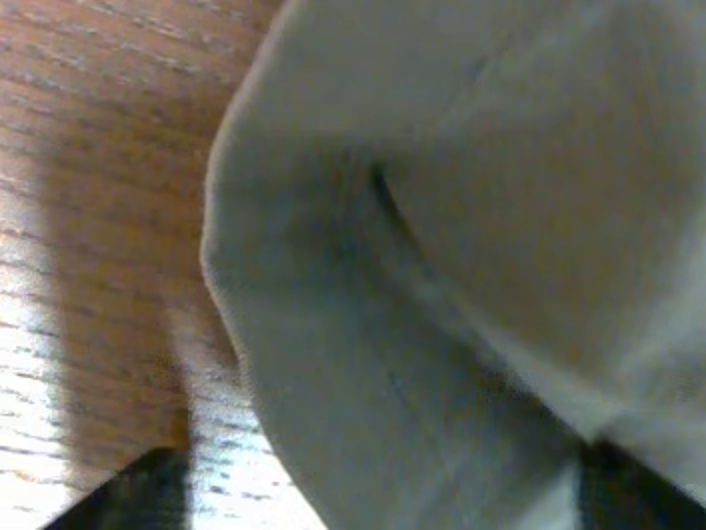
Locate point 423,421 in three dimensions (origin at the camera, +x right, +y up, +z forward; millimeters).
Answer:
(11, -25, 102)

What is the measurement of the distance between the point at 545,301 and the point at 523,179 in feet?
0.06

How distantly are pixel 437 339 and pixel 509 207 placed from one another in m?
0.02

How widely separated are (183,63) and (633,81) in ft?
0.20

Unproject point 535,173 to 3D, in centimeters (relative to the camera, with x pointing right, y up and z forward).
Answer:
(2.7, 1.3, 9.3)

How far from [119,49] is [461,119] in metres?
0.05

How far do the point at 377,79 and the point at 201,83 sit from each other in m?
0.02

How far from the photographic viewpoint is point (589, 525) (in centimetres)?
9.3

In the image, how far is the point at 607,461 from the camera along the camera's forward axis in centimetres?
8.6

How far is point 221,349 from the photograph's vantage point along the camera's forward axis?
0.10 m

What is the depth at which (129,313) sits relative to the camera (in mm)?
94

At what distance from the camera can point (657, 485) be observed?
7.6cm

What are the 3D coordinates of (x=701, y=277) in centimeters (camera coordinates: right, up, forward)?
(5.4, -0.2, 9.9)

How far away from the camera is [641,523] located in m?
0.07

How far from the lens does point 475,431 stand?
0.342 ft

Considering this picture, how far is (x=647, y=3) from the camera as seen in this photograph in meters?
0.09

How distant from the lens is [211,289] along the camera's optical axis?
0.09m
